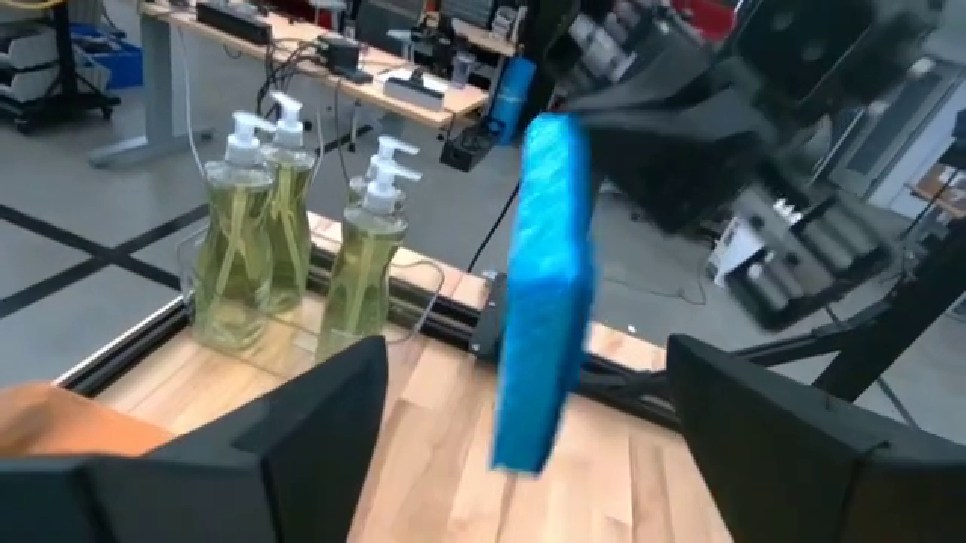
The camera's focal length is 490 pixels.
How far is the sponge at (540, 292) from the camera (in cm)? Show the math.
Real size ≈ 1.7 cm
Opposite edges: (508, 289), (592, 298)
Apparent size = √((592 − 508)² + (298 − 289)²) = 84 px
Distance = focal length × real size ÷ apparent size = 490 × 1.7 ÷ 84 = 9.9 cm
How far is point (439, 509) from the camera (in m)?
0.454
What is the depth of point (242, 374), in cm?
50.8
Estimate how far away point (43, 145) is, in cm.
220.7
